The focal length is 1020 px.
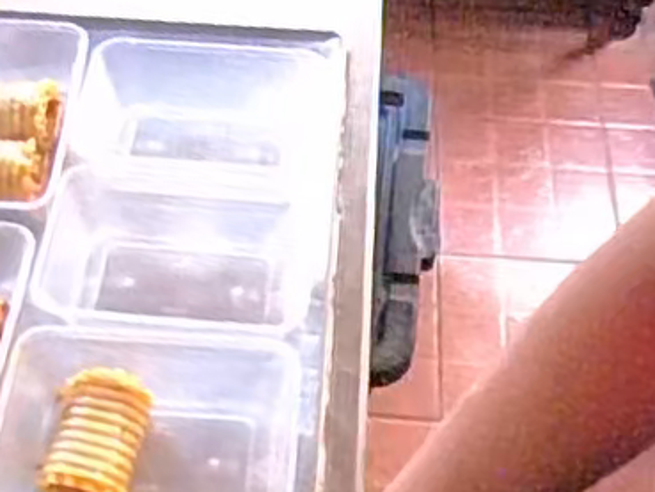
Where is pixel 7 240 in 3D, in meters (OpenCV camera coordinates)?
(-0.211, -0.003, 0.658)

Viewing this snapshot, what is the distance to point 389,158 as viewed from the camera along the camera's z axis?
3.821ft

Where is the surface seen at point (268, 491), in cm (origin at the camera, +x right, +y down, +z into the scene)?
(-3.6, 14.7, 61.6)

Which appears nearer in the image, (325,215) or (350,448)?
(350,448)

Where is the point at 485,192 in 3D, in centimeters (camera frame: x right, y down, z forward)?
(27.7, -9.5, 182.4)

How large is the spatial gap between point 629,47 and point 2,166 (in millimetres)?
1567

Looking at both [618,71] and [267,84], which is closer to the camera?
[267,84]

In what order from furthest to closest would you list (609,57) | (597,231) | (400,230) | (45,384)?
1. (609,57)
2. (597,231)
3. (400,230)
4. (45,384)

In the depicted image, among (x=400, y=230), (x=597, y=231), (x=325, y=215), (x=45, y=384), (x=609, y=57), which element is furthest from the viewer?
(x=609, y=57)

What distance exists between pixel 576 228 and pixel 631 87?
0.321 m

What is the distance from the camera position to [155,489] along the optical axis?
2.002 feet

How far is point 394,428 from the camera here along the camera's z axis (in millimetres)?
1557

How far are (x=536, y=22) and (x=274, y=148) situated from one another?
4.596 feet

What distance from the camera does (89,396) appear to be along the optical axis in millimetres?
598

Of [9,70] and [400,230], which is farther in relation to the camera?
[400,230]

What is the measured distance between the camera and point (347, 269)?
2.313ft

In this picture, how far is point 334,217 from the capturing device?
73.1cm

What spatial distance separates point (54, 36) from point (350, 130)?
0.777 ft

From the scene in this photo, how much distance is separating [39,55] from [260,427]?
1.090 feet

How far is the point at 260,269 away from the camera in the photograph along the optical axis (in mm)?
701

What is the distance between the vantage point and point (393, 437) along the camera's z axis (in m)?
1.550

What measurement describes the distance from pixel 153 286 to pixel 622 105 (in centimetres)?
141.7

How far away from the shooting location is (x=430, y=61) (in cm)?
209.0
